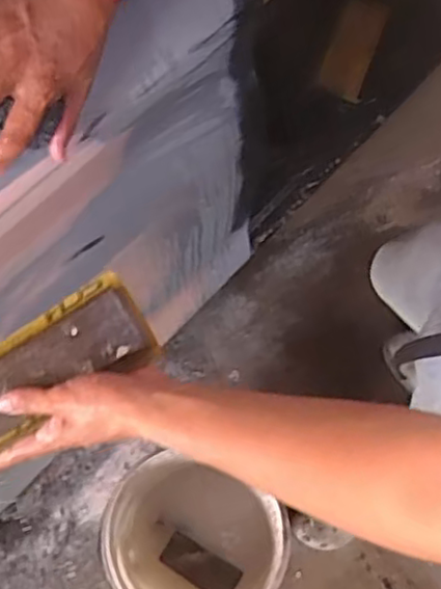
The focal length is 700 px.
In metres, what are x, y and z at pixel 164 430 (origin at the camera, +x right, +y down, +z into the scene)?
(-0.042, 0.103, 0.525)

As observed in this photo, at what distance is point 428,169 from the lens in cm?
166.3

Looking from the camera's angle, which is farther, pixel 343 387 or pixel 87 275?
pixel 343 387

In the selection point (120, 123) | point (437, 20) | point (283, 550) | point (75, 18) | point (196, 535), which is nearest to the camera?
point (75, 18)

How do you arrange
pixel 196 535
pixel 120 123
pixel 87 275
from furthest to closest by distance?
pixel 196 535 > pixel 87 275 > pixel 120 123

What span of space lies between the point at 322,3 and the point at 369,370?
0.775 m

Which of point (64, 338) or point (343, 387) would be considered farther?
point (343, 387)

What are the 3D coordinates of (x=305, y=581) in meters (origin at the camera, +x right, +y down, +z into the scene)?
(0.169, 0.570, 1.388)

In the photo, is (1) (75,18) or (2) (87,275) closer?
(1) (75,18)

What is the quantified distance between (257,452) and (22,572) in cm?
107.9

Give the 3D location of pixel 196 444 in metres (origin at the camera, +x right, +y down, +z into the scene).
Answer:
(-0.018, 0.111, 0.517)

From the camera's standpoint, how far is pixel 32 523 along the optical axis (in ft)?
4.601

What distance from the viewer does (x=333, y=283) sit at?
1560 mm

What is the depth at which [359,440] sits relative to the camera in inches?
18.08

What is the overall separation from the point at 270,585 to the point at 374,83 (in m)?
0.983

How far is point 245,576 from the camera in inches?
50.15

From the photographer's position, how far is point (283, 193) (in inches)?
54.26

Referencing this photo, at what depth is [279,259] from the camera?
1624 mm

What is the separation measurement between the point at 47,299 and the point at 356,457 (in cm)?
41.0

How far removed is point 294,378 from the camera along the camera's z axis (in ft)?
5.113

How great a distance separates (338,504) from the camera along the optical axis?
0.443m

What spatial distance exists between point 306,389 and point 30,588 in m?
0.707

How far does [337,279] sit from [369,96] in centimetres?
39.2
